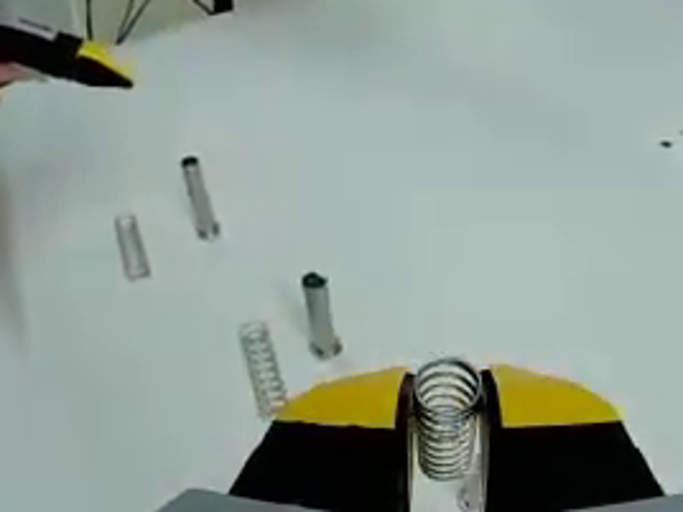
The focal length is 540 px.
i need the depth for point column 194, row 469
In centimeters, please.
24.2 cm
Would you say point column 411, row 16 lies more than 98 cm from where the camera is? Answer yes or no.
no
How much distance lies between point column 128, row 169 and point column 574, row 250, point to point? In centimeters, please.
33.4 cm
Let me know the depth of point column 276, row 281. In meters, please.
0.324 m
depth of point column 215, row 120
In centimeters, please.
44.8 cm
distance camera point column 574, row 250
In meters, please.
0.323 m
